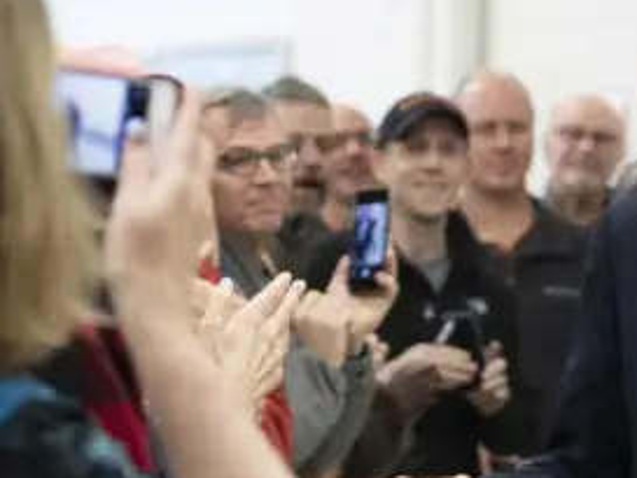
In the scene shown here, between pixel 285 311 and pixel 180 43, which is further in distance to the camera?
pixel 180 43

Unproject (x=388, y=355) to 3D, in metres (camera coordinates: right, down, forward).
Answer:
(0.14, 0.23, 3.67)

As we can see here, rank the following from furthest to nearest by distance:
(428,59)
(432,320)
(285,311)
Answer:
(428,59)
(432,320)
(285,311)

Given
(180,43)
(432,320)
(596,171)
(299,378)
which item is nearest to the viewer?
(299,378)

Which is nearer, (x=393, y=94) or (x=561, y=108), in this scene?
(x=561, y=108)

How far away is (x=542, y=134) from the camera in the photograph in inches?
226

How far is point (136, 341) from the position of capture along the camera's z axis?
1081mm

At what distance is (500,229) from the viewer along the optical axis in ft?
14.3

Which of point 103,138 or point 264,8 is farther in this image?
point 264,8

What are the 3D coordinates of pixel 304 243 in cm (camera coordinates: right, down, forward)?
(-3, 1, 385)

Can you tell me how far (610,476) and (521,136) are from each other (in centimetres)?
233

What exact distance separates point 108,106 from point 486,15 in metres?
4.90

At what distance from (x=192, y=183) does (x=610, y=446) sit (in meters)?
1.19

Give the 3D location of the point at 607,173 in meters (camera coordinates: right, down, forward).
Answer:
(0.79, -0.18, 5.08)

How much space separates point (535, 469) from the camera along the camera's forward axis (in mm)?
2164

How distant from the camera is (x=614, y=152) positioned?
5105 mm

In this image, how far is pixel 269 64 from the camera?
21.9ft

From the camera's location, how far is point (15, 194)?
0.96 meters

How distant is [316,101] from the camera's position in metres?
4.70

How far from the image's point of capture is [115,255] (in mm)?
1070

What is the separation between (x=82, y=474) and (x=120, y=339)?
9.2 inches

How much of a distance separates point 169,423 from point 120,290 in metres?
0.08

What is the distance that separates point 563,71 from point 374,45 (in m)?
0.82
